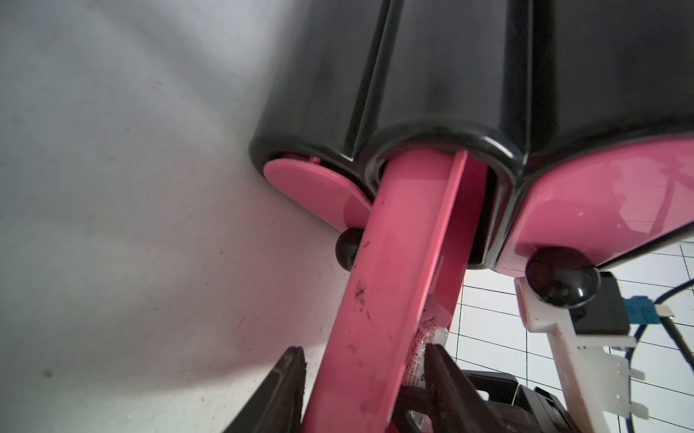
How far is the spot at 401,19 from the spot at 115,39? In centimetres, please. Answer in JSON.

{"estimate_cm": 9.1}

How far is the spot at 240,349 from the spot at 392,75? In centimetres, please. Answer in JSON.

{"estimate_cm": 14.2}

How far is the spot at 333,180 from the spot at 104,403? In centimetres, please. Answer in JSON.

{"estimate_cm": 10.7}

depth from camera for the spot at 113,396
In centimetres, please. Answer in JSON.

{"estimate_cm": 8.3}

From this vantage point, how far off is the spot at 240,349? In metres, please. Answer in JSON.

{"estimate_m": 0.130}

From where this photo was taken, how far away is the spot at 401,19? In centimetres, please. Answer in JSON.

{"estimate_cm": 8.6}

